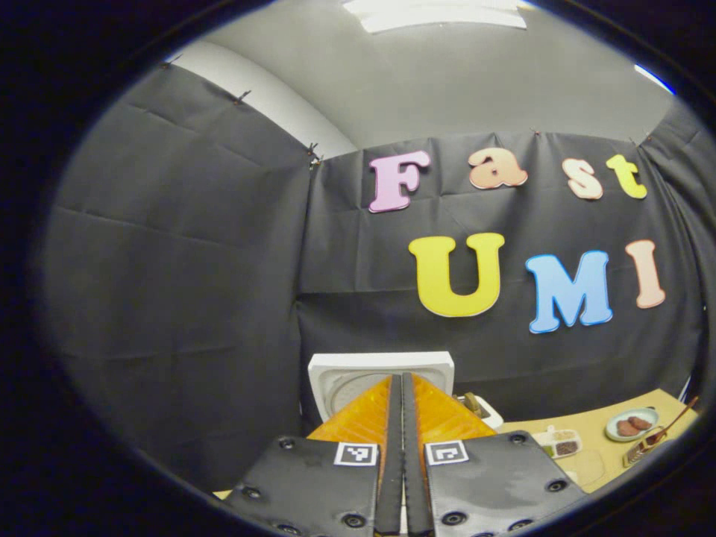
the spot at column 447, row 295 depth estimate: 821 mm.
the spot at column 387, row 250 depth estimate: 966 mm.
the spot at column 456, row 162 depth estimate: 933 mm.
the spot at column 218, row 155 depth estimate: 726 mm.
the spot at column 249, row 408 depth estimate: 719 mm.
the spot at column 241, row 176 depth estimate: 848 mm.
